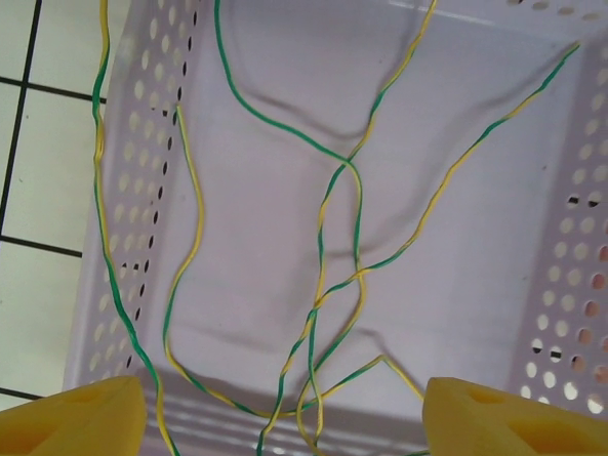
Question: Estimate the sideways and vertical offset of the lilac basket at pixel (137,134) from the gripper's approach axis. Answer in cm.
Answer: 6.9 to the left, then 3.5 up

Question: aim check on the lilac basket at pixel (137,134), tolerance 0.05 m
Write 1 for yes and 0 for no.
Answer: 0

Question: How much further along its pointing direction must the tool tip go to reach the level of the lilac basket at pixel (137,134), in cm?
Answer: 12.9

